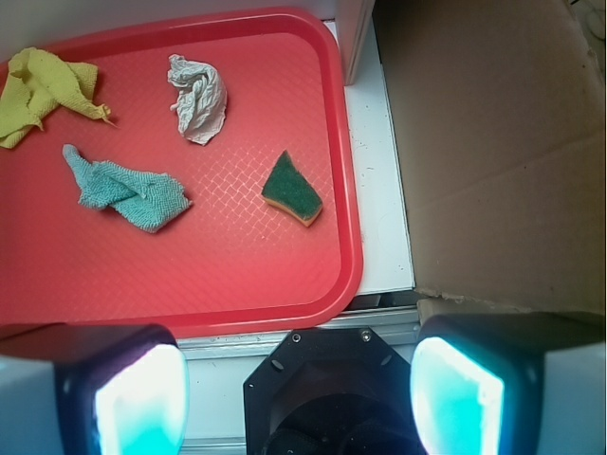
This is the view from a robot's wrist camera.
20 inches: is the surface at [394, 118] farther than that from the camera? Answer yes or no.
no
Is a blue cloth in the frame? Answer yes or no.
yes
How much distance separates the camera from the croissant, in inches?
I can't see the croissant here.
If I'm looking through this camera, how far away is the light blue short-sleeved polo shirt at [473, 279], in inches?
No light blue short-sleeved polo shirt in view, so I can't say.
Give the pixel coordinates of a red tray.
[190, 283]
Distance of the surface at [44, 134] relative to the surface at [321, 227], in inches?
11.7 inches
